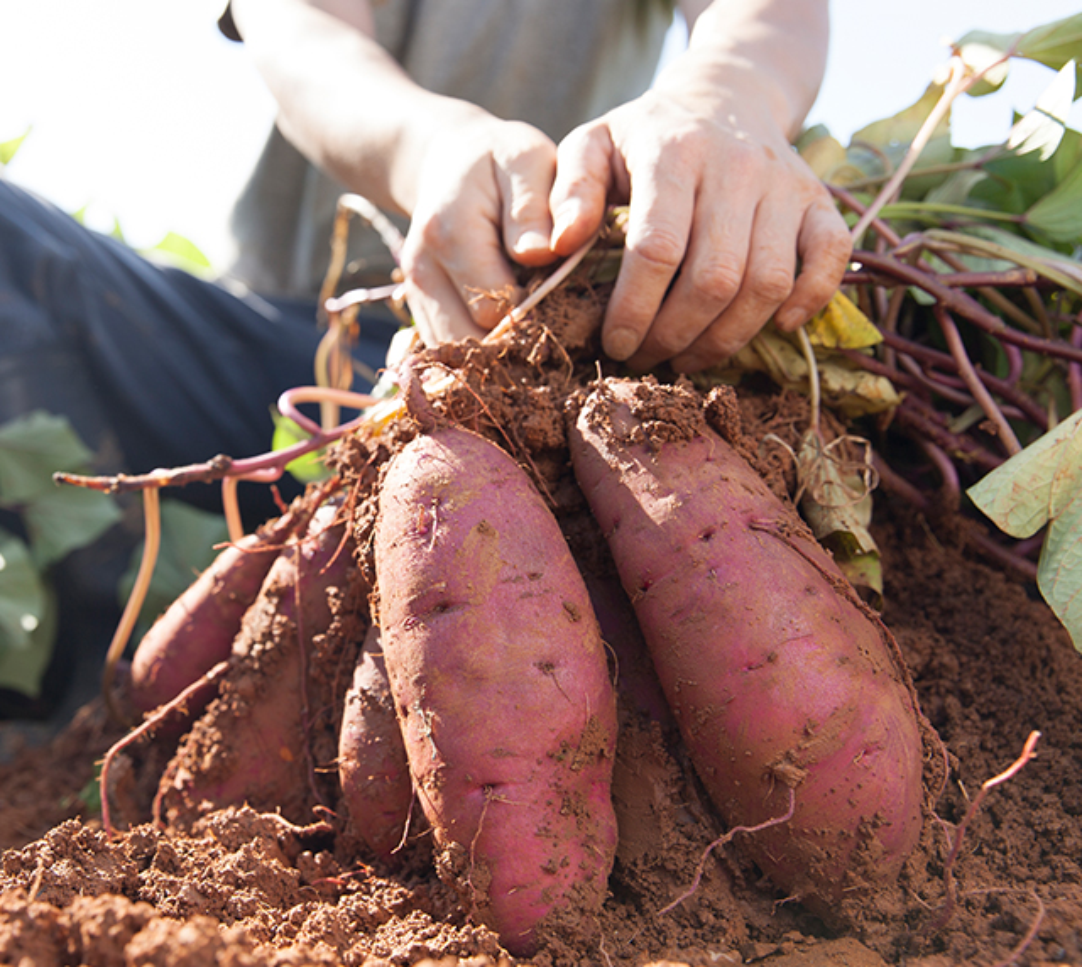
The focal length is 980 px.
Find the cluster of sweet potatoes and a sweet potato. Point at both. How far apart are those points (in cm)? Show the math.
Cluster of sweet potatoes: at (543, 665), depth ≈ 31.7 cm
Sweet potato: at (758, 644), depth ≈ 32.2 cm
Difference across the image ≈ 7.1 cm
Depth difference = 32.2 - 31.7 = 0.5 cm
Straight-line distance = √(difference across the image² + depth difference²) = √(7.1² + 0.5²) = 7.1 cm
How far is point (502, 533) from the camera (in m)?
0.332
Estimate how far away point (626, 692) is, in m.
0.355
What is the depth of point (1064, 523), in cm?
37.2
